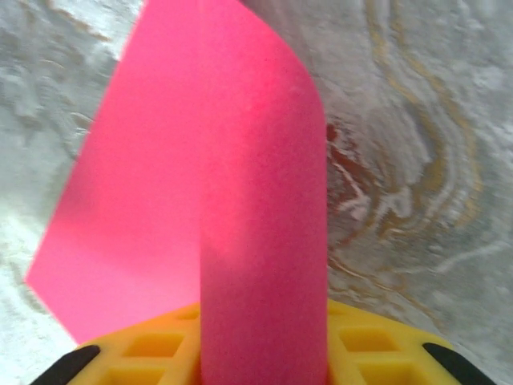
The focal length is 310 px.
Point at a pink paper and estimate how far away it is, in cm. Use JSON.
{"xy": [264, 278], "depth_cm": 5.1}
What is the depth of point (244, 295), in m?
0.05
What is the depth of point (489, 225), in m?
0.08
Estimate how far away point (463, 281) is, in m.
0.09
